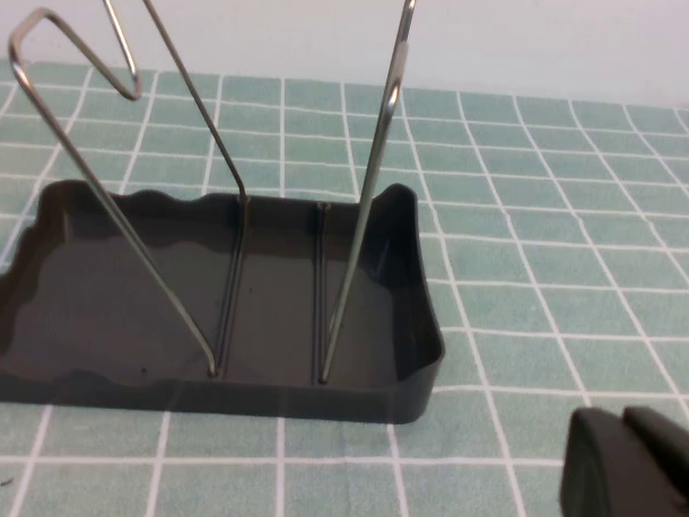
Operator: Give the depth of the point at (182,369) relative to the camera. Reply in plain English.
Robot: The distance from the camera to the point at (182,369) is 37.7 centimetres.
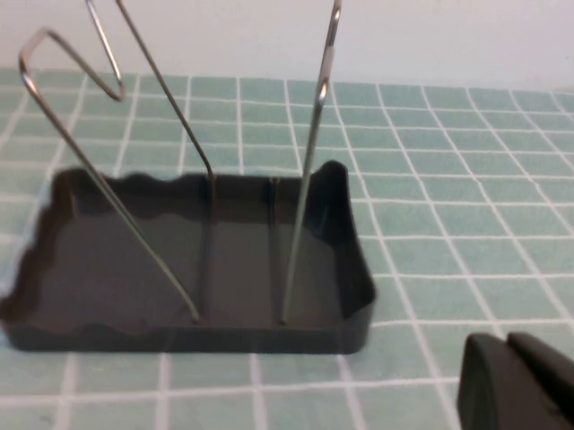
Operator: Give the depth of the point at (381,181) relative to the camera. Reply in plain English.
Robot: The distance from the camera to the point at (381,181) is 52.8 centimetres.
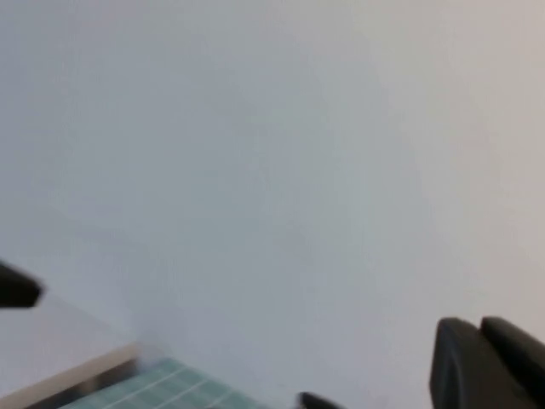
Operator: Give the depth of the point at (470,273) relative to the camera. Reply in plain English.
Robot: The distance from the camera to the point at (470,273) is 56.9 centimetres.
